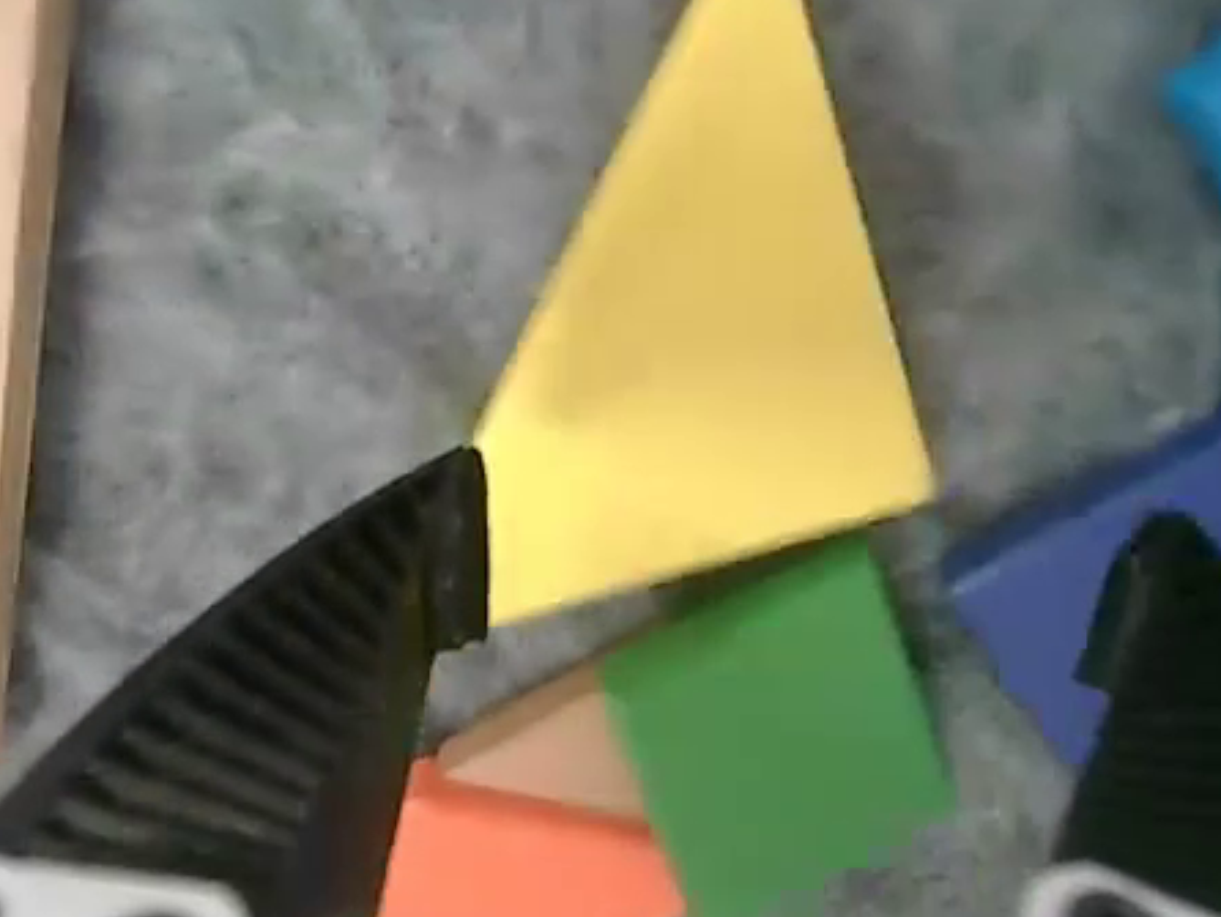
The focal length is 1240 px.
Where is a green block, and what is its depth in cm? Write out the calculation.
Pixel: (770, 715)
Endpoints: (648, 803), (912, 677)
Span in the image = sqrt((912 - 648)^2 + (803 - 677)^2) = 293 px
Actual span: about 3.5 cm
Distance from the camera = focal length * actual span / span in the image = 1240 * 3.5 / 293 = 14.8 cm
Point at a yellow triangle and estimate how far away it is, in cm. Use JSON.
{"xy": [699, 409], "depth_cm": 13.7}
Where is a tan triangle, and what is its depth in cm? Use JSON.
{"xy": [546, 748], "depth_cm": 15.5}
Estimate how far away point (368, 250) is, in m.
0.137
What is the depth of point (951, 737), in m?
0.162
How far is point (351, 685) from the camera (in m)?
0.093
